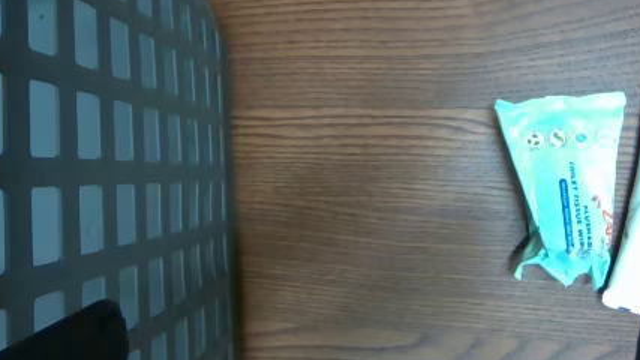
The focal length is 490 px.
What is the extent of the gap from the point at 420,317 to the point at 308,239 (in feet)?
0.331

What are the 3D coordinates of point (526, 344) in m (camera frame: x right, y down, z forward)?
(0.146, 0.116, 0.334)

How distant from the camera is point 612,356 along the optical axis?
0.319m

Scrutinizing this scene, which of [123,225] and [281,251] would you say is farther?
[281,251]

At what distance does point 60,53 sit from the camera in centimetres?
18.4

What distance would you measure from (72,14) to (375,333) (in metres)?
0.280

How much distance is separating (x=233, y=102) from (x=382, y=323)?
0.203 m

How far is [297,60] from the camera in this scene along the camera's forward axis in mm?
373

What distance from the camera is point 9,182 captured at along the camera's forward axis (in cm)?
15.9

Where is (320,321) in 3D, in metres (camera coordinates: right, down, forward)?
(0.001, 0.106, 0.374)

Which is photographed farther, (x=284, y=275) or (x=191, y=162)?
(x=284, y=275)

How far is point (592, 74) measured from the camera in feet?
1.044

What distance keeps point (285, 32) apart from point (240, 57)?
0.134 ft

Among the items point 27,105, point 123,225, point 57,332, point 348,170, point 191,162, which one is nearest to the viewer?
point 57,332

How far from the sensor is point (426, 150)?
13.76 inches

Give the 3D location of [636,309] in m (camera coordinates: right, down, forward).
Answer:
(0.207, 0.085, 0.300)

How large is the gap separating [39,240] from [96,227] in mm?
32

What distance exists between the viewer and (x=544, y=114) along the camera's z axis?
304 mm

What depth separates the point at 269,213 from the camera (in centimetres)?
38.2

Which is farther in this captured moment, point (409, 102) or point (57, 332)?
point (409, 102)

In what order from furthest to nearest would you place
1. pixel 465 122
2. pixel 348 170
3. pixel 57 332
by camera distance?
pixel 348 170
pixel 465 122
pixel 57 332

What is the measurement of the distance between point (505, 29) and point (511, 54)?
0.019m

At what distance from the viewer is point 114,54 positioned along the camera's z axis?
8.64 inches
